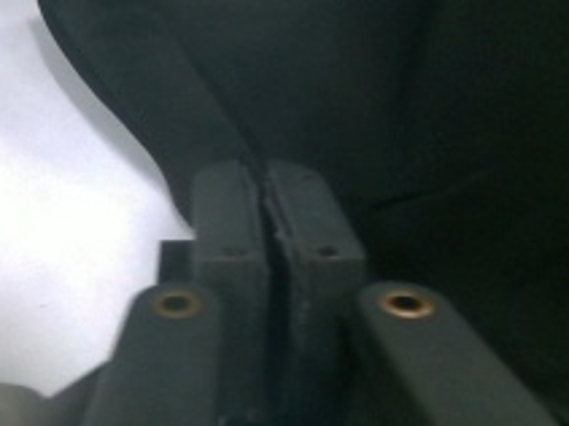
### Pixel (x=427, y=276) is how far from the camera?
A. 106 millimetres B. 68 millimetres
A

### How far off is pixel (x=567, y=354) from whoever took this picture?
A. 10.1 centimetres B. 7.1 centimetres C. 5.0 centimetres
A

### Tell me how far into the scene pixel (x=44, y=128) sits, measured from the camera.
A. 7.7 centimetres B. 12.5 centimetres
B

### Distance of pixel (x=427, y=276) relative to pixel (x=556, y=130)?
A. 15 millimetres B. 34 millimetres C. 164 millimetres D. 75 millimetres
B

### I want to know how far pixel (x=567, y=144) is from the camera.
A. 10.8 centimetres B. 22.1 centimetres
A

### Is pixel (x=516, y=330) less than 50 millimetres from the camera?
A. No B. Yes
A

